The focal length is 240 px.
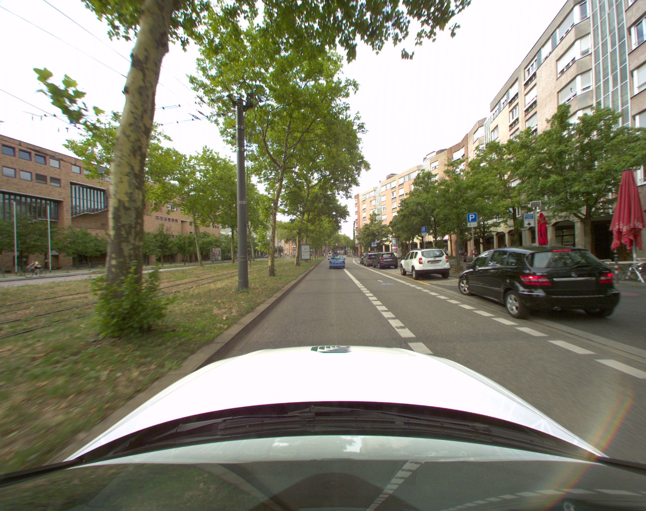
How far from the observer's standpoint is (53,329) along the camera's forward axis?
5.02 m

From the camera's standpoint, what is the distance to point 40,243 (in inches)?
1201

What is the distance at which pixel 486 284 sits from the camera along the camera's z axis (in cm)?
677

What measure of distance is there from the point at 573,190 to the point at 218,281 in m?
19.3

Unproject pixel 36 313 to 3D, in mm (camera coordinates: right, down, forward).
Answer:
(-8380, 1679, 6961)

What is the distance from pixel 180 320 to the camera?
4.69 metres

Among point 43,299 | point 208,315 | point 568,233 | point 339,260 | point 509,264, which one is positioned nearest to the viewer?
point 208,315

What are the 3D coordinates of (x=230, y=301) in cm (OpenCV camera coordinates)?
(-267, 130, 668)

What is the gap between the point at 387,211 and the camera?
66.3m

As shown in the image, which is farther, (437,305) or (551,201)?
(551,201)

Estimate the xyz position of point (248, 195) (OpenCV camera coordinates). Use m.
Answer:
(-3.06, -2.24, 9.38)

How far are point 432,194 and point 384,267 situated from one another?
413 inches

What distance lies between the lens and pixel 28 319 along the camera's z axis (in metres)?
6.18

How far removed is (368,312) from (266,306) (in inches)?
106

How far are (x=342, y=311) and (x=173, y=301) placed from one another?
147 inches

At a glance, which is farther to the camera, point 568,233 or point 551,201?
point 568,233

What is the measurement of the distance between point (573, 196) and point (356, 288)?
14274mm

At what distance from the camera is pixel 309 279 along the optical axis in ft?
45.9

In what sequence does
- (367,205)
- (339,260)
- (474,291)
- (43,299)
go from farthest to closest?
(367,205) → (339,260) → (43,299) → (474,291)

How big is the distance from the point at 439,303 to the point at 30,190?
62.6 meters

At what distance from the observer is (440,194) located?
1459cm

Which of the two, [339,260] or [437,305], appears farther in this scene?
[339,260]

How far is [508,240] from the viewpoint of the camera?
96.9 feet
